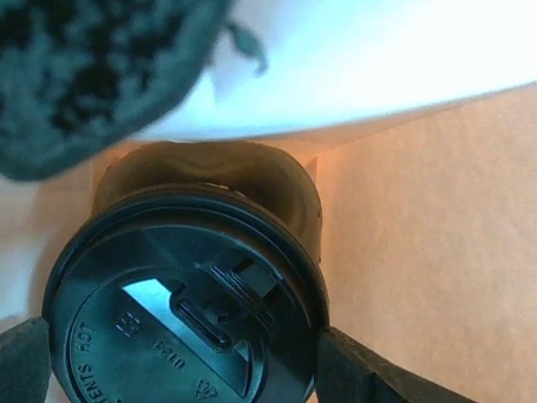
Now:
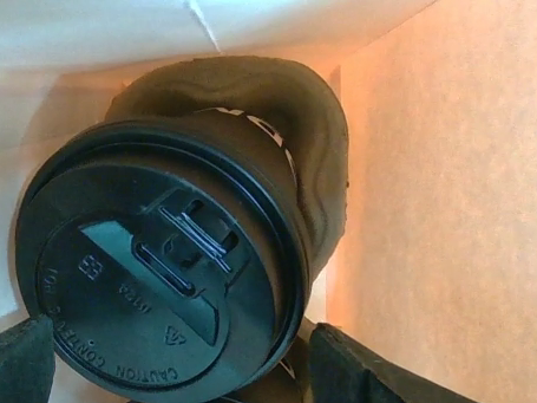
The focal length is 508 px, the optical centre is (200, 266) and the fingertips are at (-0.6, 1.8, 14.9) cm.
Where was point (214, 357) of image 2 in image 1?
out of view
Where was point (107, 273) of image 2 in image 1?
[144, 330]
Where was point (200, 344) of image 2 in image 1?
[231, 397]
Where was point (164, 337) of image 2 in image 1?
[195, 391]
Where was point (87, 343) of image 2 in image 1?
[114, 402]
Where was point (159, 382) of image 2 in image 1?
out of view
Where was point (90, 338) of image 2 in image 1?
[117, 397]
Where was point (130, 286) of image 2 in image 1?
[165, 342]
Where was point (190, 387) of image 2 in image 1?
out of view
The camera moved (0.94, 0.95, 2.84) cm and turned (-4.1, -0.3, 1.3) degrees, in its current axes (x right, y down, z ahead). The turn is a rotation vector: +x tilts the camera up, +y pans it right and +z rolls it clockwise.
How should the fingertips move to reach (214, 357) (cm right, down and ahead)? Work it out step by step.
Same point in image 1: out of view, so can't triangulate
Depth ~ 12.9 cm
Right of the camera = (x - centre x) * depth / focal length = (214 - 200) * 12.9 / 508 = 0.4 cm
Down from the camera = (y - centre y) * depth / focal length = (357 - 266) * 12.9 / 508 = 2.3 cm
From the fingertips = (right, down, depth) - fingertips = (0.4, 2.3, 12.9) - (-0.6, 1.8, 14.9) = (1.0, 0.5, -2.0) cm
Between the fingers? maybe
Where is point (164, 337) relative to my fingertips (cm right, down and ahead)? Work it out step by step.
Same point in image 1: (195, 391)
Lens distortion: small
With the camera's turn undone = (195, 391) rotated by (4.1, 0.3, -1.3) degrees = (200, 353)
Shift in x = 200 - 164 = 36 px
Pixels from centre = 200 - 200 = 0 px
Depth = (focal length * move right - pixels from centre * move ahead) / shift = (508 * 0.94 - 0 * 2.84) / 36 = (477.52 - 0) / 36 = 477.52 / 36 = 13.3 cm
Right of the camera = (x - centre x) * depth / focal length = (164 - 200) * 13.3 / 508 = -0.9 cm
Down from the camera = (y - centre y) * depth / focal length = (337 - 266) * 13.3 / 508 = 1.9 cm
From the fingertips = (right, down, depth) - fingertips = (-0.9, 1.9, 13.3) - (-0.6, 1.8, 14.9) = (-0.3, 0.1, -1.6) cm
Between the fingers? maybe
